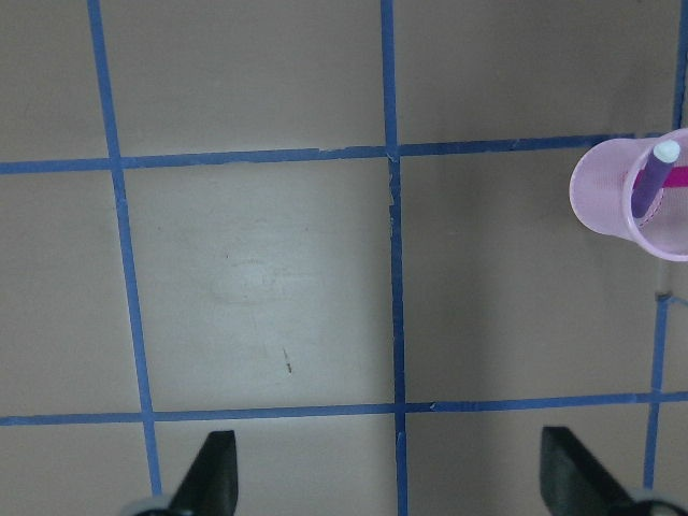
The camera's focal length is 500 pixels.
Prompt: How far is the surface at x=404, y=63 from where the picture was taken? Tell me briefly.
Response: The surface at x=404, y=63 is at a depth of 41.5 cm.

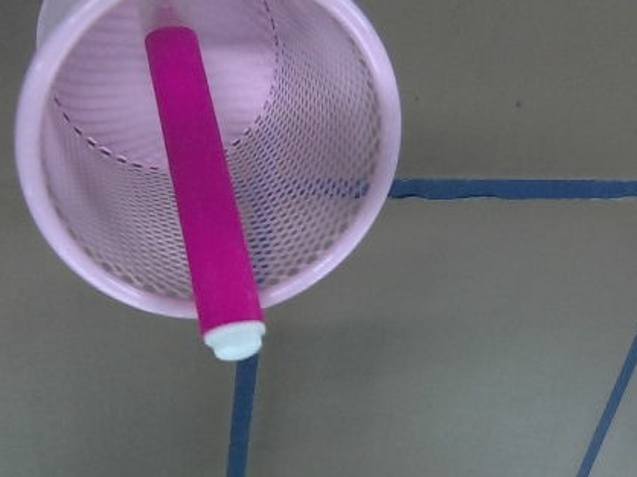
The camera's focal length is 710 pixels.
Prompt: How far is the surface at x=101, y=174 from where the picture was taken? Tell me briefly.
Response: The surface at x=101, y=174 is at a depth of 23.3 cm.

